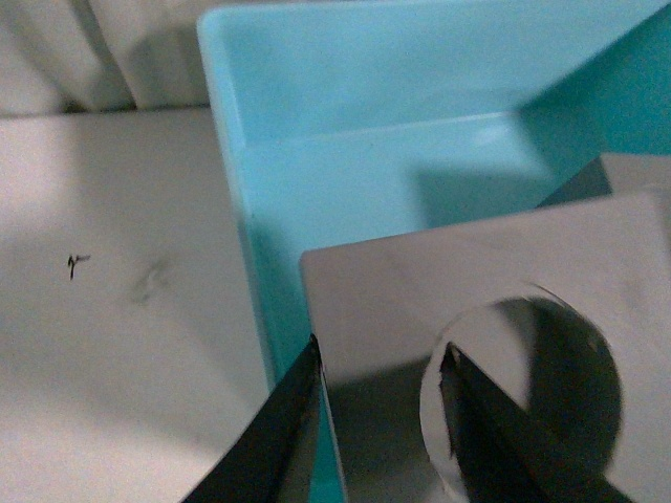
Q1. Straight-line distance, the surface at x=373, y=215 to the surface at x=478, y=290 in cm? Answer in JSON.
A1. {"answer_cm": 18.8}

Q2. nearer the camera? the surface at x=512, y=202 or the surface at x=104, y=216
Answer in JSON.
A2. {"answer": "surface at x=104, y=216"}

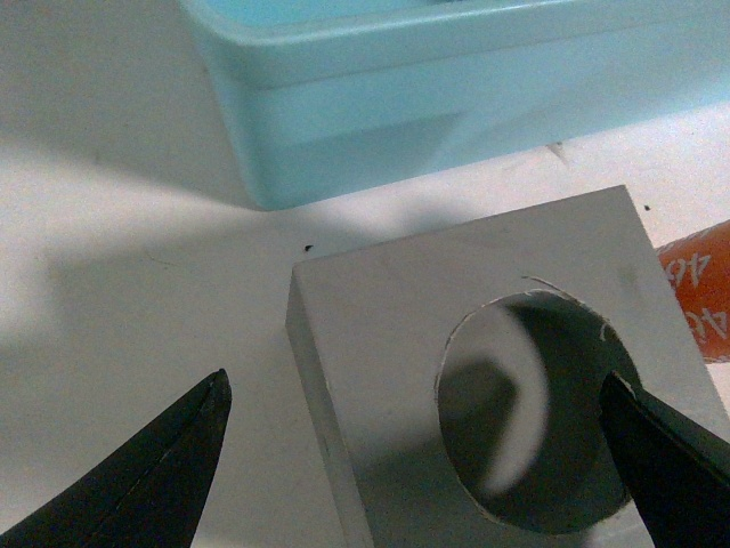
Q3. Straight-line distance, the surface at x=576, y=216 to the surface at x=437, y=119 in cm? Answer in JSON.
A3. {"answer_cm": 5.7}

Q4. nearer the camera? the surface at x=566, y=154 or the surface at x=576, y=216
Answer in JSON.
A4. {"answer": "surface at x=576, y=216"}

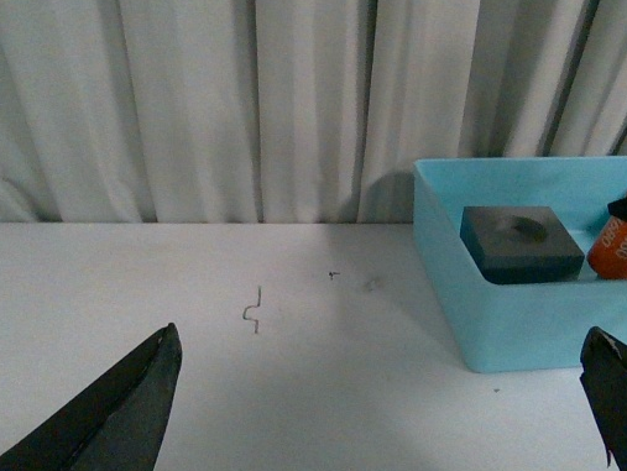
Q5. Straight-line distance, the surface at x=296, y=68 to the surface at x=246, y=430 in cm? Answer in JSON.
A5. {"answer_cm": 34.8}

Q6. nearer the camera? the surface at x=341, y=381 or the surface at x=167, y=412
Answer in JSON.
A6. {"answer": "surface at x=167, y=412"}

